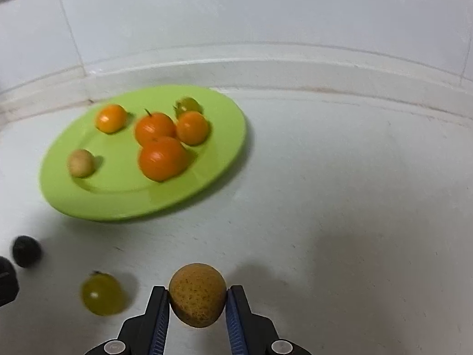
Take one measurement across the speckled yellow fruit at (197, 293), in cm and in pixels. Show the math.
Actual size ≈ 2.7 cm
Edge pixels: (197, 263), (197, 328)
Size in pixels = 328 − 263 = 65 px
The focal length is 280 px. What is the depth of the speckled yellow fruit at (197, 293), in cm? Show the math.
Depth = focal length × actual size ÷ size in pixels = 280 × 2.7 ÷ 65 = 11.6 cm
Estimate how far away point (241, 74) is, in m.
0.326
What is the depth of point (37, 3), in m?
0.267
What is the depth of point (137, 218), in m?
0.226
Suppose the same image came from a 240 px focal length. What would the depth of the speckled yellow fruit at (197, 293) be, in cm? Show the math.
Depth = focal length × actual size ÷ size in pixels = 240 × 2.7 ÷ 65 = 10.0 cm
